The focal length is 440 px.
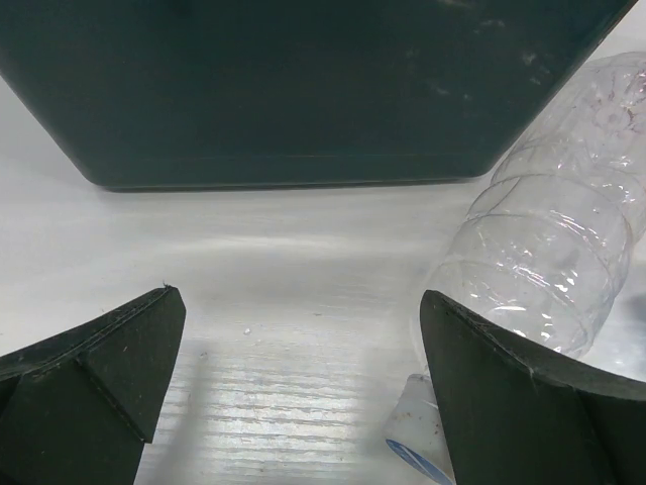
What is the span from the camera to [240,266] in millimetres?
205

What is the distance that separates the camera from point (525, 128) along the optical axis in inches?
7.84

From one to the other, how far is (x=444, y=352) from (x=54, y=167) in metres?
0.211

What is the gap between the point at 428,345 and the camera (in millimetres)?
137

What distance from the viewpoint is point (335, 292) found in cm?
20.2

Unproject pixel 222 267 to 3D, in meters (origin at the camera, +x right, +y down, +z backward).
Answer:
(-0.047, 0.012, -0.203)

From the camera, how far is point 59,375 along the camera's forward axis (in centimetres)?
7.8

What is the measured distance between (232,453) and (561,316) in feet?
0.432

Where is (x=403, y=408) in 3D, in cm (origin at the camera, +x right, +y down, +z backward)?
(2.8, 5.8, -15.1)

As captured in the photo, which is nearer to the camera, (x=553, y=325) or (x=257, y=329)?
(x=553, y=325)

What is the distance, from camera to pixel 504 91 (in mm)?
172

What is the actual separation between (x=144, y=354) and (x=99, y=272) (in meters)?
0.099

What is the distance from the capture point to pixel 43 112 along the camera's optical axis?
0.161 metres

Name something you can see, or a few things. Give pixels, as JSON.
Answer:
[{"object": "clear unlabelled bottle", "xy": [566, 223]}]

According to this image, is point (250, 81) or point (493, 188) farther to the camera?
point (493, 188)

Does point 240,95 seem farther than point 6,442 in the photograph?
Yes

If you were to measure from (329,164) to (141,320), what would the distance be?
0.119 metres

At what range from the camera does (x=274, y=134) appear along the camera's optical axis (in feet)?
0.604
